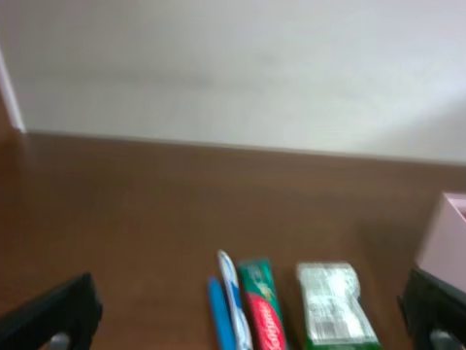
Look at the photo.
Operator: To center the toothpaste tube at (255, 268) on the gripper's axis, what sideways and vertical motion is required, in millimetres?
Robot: Move 2 mm right and 159 mm down.
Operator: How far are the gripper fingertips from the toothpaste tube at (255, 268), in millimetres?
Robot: Approximately 242 mm.
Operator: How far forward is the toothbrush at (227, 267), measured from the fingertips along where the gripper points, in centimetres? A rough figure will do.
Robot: Around 18 cm to go.
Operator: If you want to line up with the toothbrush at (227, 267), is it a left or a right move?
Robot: Going by the photo, left.
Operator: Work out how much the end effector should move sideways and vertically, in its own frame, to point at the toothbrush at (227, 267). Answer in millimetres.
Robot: The gripper should go 27 mm left and 160 mm down.
